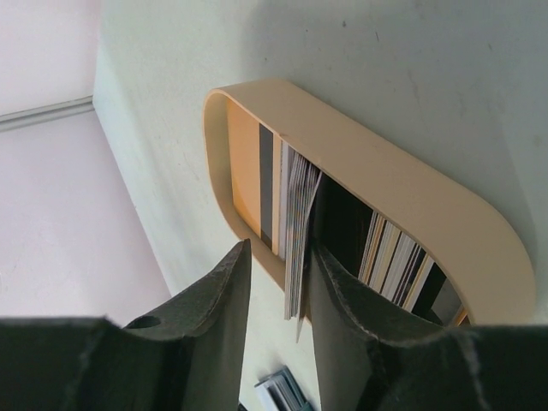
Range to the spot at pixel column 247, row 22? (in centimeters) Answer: roughly 22 centimeters
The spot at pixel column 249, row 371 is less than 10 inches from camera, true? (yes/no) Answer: no
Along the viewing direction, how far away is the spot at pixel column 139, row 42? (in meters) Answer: roughly 0.42 meters
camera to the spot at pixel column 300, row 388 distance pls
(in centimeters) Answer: roughly 39 centimeters
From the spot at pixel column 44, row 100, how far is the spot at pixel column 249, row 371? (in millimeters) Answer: roughly 727 millimeters
